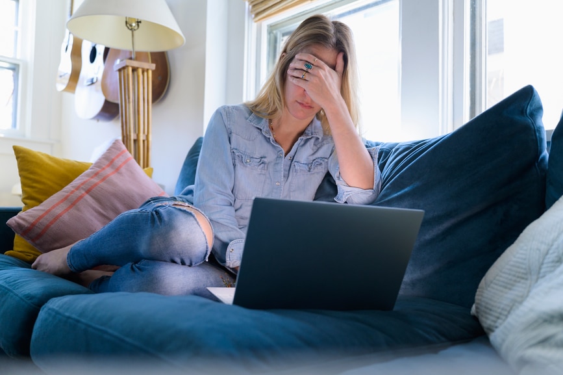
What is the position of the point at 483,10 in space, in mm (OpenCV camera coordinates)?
(662, -581, 1648)

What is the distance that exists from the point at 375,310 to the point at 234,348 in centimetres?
32

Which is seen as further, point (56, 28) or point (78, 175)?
point (56, 28)

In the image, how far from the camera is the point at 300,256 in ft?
2.39

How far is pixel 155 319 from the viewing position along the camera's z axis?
662 mm

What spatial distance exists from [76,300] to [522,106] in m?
0.95

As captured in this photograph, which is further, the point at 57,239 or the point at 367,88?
the point at 367,88

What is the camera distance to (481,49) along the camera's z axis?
1.66 meters

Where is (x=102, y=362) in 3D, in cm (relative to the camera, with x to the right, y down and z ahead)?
(-25, 24, 70)

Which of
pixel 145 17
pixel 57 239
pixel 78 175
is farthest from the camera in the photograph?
pixel 145 17

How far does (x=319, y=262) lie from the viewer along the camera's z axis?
2.44ft

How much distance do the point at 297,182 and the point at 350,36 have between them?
1.50 ft

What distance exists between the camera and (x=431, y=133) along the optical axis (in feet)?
5.49

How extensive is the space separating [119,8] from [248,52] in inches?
25.8

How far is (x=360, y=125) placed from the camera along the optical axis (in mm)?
1531

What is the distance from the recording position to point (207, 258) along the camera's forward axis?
118 cm

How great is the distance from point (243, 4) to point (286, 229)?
2.08m

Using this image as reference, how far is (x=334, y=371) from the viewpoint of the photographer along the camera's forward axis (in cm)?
61

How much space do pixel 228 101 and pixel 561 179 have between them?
1895mm

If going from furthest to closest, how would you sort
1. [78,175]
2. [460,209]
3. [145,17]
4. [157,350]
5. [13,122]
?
[13,122], [145,17], [78,175], [460,209], [157,350]

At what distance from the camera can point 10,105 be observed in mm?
3855

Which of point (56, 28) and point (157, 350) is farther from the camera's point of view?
point (56, 28)

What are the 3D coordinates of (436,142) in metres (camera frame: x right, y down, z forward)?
(0.37, -0.11, 1.21)
